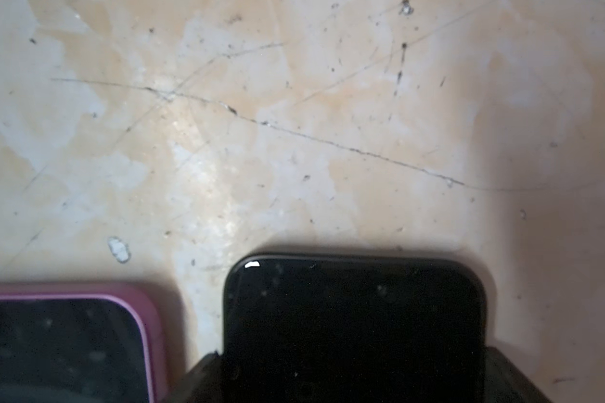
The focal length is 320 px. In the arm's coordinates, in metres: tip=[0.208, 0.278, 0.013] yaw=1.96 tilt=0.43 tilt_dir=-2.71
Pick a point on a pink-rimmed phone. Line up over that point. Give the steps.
Pink-rimmed phone: pixel (31, 377)
Going straight down, the gripper lands at: (345, 368)
Error right in the picture: about -0.089 m
Error up in the picture: about 0.002 m
Picture right, in the arm's axes = (cos(yaw), sin(yaw)) = (cos(1.96), sin(1.96)) = (-0.379, 0.925)
Picture up, in the arm's axes = (-sin(yaw), cos(yaw)) = (-0.925, -0.379)
Move = error right * picture right + error up * picture up = -0.089 * (-0.379, 0.925) + 0.002 * (-0.925, -0.379) = (0.032, -0.083) m
Target = tip + move = (0.208, 0.278) + (0.032, -0.083) = (0.240, 0.195) m
Length of the move = sqrt(0.032^2 + (-0.083)^2) = 0.089 m
Lined up before moving (within 0.02 m)? 0.089 >= 0.02, so no
